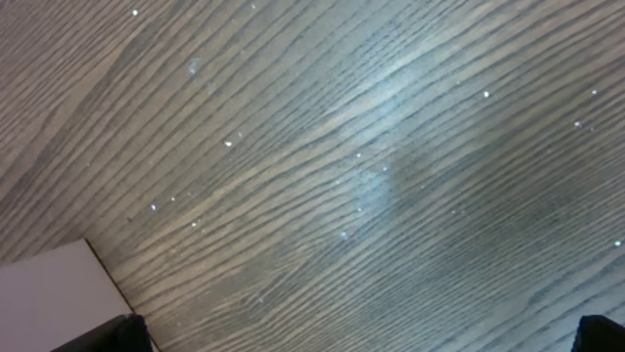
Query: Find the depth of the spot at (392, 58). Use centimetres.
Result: Roughly 26.9 centimeters
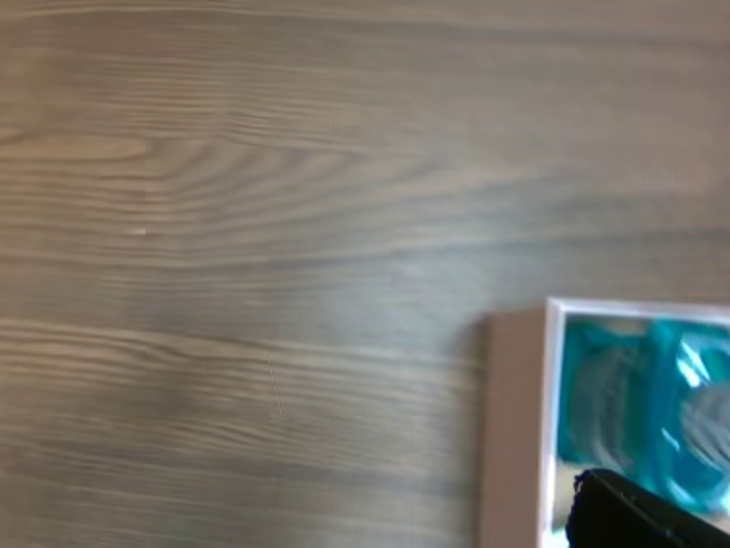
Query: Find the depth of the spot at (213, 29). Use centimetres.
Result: Roughly 39.5 centimeters
